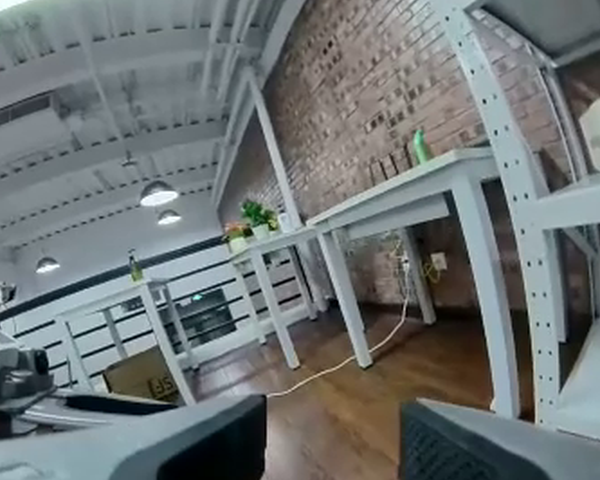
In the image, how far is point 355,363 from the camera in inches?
50.28

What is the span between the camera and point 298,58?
6.414ft

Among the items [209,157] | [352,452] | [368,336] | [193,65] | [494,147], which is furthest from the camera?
[209,157]

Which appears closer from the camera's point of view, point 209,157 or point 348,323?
point 348,323

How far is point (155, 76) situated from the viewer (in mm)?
2629

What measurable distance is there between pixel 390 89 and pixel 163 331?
172.3 cm

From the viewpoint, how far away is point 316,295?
2.489m

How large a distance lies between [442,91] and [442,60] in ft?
0.447

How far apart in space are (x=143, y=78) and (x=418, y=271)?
10.617 feet

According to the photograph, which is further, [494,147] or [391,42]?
[391,42]

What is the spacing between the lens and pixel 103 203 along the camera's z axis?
15.857 feet

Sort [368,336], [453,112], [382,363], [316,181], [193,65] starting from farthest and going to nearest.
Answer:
[193,65] → [316,181] → [368,336] → [382,363] → [453,112]

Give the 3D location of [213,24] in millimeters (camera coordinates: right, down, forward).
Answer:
(-711, -1687, 1859)

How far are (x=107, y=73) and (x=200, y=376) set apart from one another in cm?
261.2

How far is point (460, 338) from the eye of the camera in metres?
1.121

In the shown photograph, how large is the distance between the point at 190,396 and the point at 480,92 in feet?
5.607

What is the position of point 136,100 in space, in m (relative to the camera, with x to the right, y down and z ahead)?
(-1.799, -1.522, 2.668)

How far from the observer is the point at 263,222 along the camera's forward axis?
1716 mm

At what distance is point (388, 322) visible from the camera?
65.24 inches

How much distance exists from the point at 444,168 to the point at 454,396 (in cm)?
76.0

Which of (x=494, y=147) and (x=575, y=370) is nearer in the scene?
(x=494, y=147)

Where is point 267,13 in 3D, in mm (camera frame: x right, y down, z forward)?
(-365, -2196, 2295)

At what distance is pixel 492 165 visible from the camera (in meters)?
0.582
